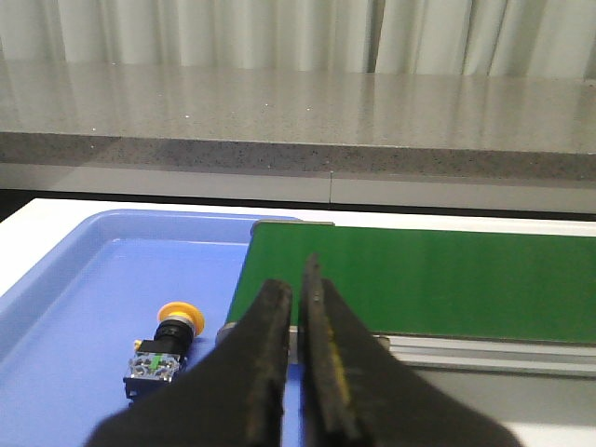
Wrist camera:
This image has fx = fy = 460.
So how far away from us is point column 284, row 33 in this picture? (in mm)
Around 1105mm
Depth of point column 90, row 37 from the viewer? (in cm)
Around 114.3cm
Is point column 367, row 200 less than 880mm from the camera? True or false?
True
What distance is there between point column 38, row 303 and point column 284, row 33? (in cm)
Around 87.8cm
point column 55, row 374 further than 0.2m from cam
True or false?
True
